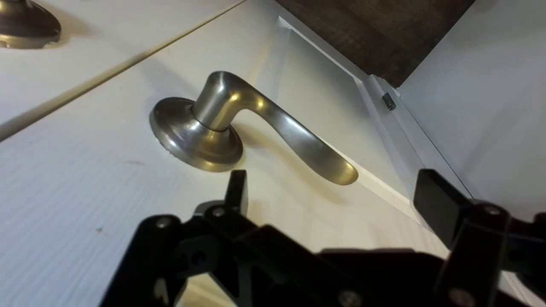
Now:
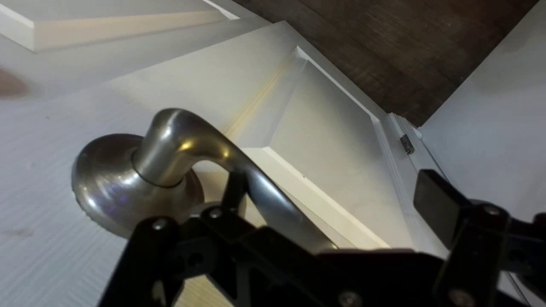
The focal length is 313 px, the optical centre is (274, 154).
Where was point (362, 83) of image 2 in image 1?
[344, 45]
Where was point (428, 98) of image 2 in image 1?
[405, 59]
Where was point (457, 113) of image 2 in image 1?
[432, 73]
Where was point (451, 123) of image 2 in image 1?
[427, 83]
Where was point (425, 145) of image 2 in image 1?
[404, 103]
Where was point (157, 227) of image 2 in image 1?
on the gripper
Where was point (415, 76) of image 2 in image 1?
[394, 38]
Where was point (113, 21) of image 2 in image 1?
out of view
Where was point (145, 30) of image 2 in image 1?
out of view
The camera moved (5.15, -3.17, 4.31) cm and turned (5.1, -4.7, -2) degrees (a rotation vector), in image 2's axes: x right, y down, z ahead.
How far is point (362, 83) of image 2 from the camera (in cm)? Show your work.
Same point in image 1: (344, 45)
Lens distortion: small
Corrected for the turn = (344, 45) rotated by (-5.1, 4.7, 2) degrees = (373, 76)
Parallax in x = 373 - 362 = 11 px
Pixels from centre = 373 - 274 = 99 px
Depth = (focal length * move right - pixels from centre * move ahead) / parallax = (313 * 5.15 - 99 * 4.31) / 11 = (1611.95 - 426.69) / 11 = 1185.26 / 11 = 107.8 cm
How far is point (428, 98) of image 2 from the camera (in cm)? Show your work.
Same point in image 1: (405, 59)
Lens distortion: small
Corrected for the turn = (405, 59) rotated by (-5.1, 4.7, 2) degrees = (436, 91)
Parallax in x = 436 - 428 = 8 px, too small to triangulate
Estimated depth ~ 105.4 cm
